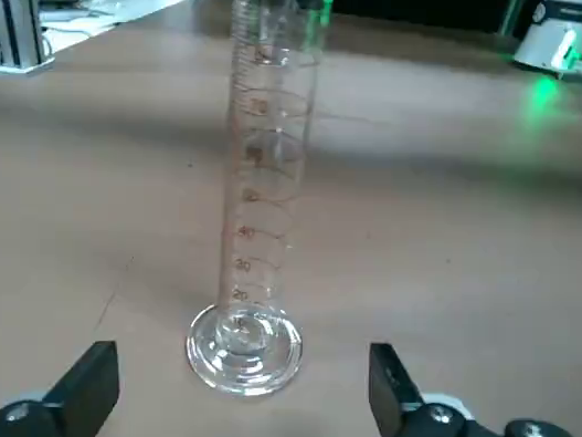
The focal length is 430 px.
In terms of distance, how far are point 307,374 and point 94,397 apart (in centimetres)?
11.6

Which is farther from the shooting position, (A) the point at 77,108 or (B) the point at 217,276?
(A) the point at 77,108

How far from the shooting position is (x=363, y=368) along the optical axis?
0.223 m

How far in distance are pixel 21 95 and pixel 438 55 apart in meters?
0.928

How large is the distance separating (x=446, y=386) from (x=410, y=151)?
1.050 ft

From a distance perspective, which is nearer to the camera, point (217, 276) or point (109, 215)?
point (217, 276)

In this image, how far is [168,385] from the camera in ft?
0.647

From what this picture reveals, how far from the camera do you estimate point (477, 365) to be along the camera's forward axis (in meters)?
0.235

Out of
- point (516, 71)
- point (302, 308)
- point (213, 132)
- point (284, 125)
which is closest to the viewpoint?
point (284, 125)

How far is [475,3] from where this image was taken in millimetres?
1609

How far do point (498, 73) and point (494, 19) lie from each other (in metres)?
0.865

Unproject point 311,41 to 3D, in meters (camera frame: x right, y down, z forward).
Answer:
(0.007, -0.056, 0.136)

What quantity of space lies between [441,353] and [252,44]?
0.628 feet

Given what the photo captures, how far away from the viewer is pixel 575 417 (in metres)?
0.216

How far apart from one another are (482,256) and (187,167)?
0.834ft

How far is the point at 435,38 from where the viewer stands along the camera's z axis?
132.7 cm

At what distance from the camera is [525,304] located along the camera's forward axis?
28.5cm

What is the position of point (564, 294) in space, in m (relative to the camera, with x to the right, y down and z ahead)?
(0.185, 0.052, 0.299)

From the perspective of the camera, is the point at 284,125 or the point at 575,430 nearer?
the point at 284,125

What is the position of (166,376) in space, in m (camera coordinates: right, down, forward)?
(-0.059, 0.075, 0.201)

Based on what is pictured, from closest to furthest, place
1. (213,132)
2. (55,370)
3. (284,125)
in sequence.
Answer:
(284,125) → (55,370) → (213,132)

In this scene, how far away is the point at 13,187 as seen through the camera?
0.318 m

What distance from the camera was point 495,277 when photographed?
1.007ft
